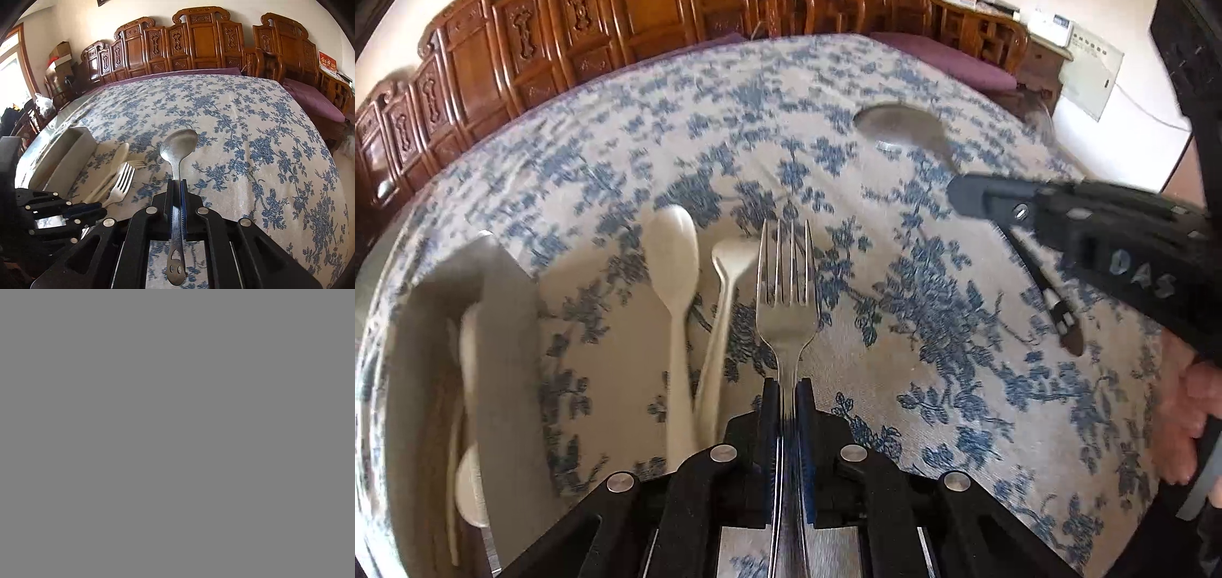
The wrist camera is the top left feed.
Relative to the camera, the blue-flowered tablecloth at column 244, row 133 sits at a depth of 23.9 cm.
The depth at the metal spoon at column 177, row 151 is 14.2 cm.
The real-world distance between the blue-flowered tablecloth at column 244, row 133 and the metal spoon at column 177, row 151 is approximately 16.5 cm.
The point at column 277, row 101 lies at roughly 31.2 cm from the camera.
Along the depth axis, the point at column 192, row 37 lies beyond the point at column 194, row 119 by 59.9 cm.
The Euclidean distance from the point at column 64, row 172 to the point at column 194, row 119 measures 29.8 cm.
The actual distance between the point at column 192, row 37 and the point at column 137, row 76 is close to 68.5 cm.
